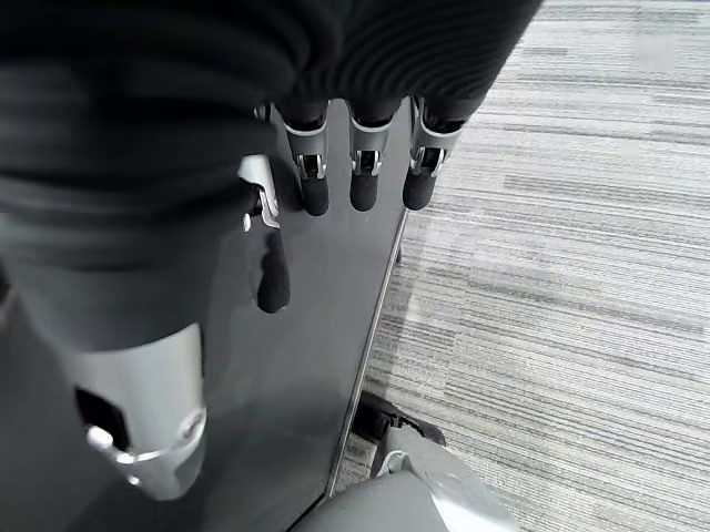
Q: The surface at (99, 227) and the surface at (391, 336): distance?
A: Around 58.4 cm
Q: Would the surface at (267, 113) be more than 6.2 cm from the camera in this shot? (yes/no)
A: Yes
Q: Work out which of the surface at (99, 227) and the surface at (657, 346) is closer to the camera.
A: The surface at (99, 227)
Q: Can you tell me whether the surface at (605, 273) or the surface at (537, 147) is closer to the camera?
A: The surface at (605, 273)
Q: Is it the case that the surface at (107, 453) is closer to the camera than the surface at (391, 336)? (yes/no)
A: Yes
